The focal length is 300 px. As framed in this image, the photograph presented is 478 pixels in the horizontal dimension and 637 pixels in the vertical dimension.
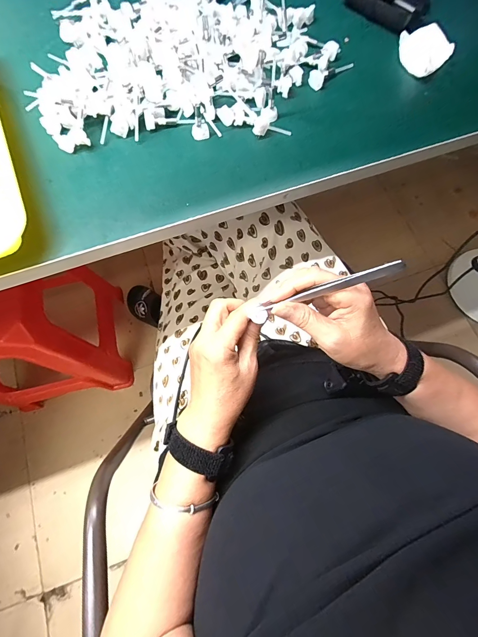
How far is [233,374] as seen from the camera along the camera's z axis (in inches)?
10.86

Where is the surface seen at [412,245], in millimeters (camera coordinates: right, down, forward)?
(626, -264, 1085)

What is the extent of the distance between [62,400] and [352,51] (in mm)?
1077

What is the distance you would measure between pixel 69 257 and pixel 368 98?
396mm

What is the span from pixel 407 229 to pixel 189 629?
1204 millimetres

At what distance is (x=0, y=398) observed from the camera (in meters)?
0.780

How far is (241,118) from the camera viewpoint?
34.4 cm

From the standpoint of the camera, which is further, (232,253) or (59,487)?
(59,487)

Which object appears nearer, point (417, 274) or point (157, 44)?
point (157, 44)

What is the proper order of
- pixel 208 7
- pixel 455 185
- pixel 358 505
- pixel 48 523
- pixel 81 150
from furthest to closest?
pixel 455 185, pixel 48 523, pixel 208 7, pixel 81 150, pixel 358 505

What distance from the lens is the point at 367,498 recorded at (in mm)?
229

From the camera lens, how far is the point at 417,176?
42.35 inches

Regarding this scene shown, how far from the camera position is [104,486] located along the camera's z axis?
1.233ft

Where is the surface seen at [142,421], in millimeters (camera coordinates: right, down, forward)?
(-184, 197, 575)

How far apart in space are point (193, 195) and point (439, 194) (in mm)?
1121

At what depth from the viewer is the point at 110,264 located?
3.331 ft

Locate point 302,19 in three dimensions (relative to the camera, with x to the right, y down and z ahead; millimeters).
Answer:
(83, -395, 397)

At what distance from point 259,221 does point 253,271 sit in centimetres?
7.3

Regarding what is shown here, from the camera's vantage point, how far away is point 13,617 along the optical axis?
31.46 inches

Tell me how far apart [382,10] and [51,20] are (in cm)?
43.6

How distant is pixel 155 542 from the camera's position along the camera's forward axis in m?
0.266

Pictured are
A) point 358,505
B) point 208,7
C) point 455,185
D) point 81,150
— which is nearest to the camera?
point 358,505

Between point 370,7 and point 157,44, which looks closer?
point 157,44
